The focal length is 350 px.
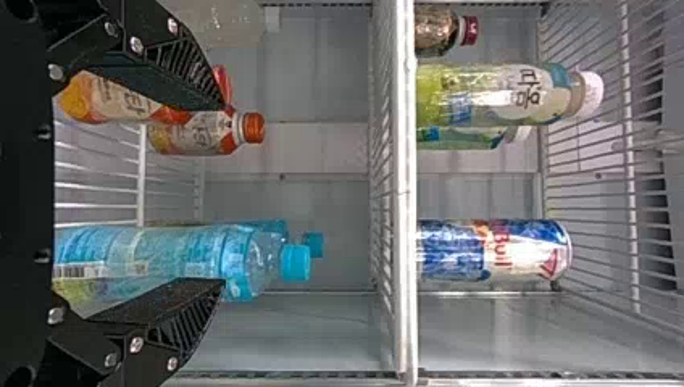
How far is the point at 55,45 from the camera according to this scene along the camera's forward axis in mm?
96

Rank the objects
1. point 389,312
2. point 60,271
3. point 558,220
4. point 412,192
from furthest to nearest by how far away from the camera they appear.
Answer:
point 558,220
point 389,312
point 60,271
point 412,192

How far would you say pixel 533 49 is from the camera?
0.587 metres

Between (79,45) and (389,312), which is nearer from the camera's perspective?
(79,45)

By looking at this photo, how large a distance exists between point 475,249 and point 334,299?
11.17 inches

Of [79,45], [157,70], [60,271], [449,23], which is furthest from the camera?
[449,23]

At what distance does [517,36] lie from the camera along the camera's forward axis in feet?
1.925

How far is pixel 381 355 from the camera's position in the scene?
12.24 inches

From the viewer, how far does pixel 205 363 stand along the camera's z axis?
29.5 centimetres

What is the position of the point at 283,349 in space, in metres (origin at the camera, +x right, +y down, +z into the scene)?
(-0.061, 0.148, 0.328)

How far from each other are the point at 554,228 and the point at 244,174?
17.89 inches

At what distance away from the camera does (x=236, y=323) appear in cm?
40.1

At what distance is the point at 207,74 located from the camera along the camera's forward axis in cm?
17.0

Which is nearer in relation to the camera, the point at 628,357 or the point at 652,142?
the point at 628,357

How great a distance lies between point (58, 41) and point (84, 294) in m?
0.258

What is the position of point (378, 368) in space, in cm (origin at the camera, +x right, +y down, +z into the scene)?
(2.5, 14.5, 28.6)

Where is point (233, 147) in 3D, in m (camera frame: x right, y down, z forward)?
(-0.139, -0.054, 0.426)

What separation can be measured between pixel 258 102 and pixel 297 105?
0.066 m

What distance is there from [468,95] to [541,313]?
307 mm

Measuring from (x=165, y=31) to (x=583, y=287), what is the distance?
607 mm

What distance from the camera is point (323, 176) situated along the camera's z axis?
1.896 ft

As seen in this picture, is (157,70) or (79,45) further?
(157,70)

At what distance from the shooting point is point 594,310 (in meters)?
0.444
